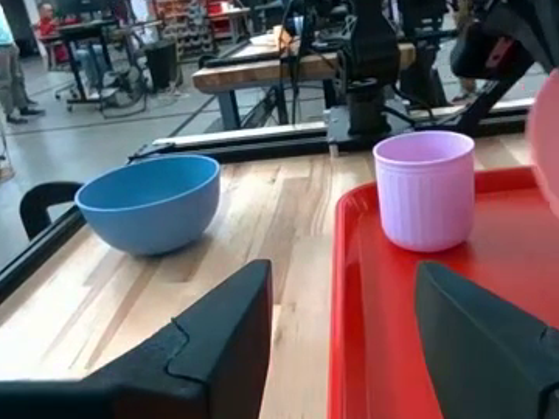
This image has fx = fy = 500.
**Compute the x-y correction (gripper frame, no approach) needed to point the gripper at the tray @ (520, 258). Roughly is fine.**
right: 17 cm; down: 14 cm

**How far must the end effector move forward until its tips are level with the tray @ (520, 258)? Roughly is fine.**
about 29 cm

